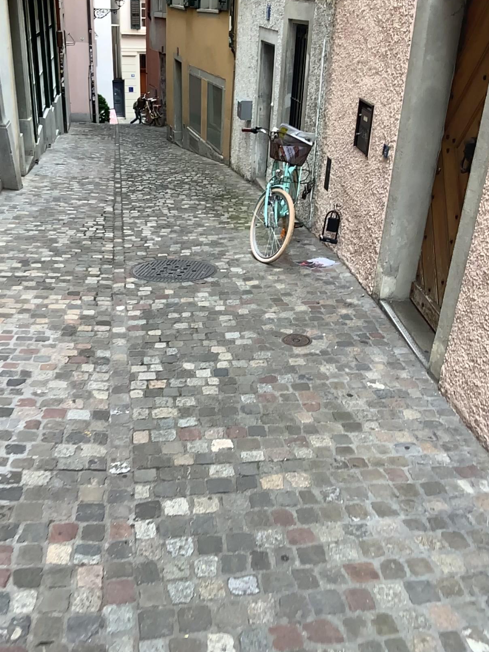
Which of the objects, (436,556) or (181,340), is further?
(181,340)

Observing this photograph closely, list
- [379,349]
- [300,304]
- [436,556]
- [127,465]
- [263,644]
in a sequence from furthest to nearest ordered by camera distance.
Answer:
[300,304]
[379,349]
[127,465]
[436,556]
[263,644]

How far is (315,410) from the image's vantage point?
3175mm

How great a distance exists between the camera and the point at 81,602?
1989mm

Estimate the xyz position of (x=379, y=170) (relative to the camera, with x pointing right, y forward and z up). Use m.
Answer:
(0.92, 4.42, 1.06)

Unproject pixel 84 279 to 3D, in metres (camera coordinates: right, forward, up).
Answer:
(-1.19, 4.80, 0.34)

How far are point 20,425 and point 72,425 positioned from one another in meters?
0.23

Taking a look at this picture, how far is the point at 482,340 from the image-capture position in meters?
2.97

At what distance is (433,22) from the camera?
3.75 meters

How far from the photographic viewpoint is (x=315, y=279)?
493 cm

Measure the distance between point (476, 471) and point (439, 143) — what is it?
84.1 inches

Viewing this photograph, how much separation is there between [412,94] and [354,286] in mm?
1407

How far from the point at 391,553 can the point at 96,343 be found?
2.20 m

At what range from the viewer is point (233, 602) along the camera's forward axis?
6.63 ft

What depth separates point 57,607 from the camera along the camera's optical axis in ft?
6.42

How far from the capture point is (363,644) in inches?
74.1

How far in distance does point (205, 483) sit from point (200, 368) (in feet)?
3.49

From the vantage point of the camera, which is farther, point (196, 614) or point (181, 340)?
point (181, 340)

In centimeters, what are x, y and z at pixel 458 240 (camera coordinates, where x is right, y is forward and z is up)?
(102, 313, 41)

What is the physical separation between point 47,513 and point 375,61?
3539 mm

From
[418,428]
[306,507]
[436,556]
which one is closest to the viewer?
[436,556]

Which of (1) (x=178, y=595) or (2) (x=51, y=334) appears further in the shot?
(2) (x=51, y=334)

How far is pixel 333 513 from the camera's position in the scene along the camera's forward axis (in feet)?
7.95
